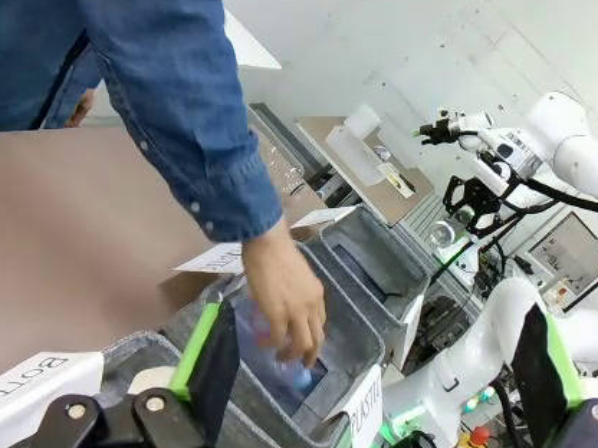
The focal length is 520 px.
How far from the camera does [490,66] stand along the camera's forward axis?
8.611 feet

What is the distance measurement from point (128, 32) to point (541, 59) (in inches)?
104.47

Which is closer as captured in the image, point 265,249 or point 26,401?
point 26,401

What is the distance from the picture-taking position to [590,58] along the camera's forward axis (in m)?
2.42

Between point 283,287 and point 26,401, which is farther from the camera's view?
point 283,287

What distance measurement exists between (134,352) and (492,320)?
673mm

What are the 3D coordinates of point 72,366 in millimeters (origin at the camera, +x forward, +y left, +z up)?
(391, 188, -117)

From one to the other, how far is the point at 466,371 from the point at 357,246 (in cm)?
39.3

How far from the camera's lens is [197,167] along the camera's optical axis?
0.48 meters

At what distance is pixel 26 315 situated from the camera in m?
0.48

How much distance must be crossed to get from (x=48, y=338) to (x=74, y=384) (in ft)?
0.44

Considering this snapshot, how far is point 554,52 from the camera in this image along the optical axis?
248.7cm

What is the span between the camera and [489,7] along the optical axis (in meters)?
2.57

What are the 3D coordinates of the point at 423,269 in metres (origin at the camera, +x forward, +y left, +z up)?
(1.159, -0.283, -0.105)

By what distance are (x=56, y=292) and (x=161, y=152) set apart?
0.21m

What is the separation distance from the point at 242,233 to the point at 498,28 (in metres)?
2.60

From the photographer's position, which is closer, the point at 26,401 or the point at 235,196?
the point at 26,401

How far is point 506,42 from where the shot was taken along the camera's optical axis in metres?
2.57

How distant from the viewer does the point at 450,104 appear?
2.75 m

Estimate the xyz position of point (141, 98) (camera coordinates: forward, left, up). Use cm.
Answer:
(45.2, 14.6, 11.4)

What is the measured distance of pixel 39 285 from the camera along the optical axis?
522mm
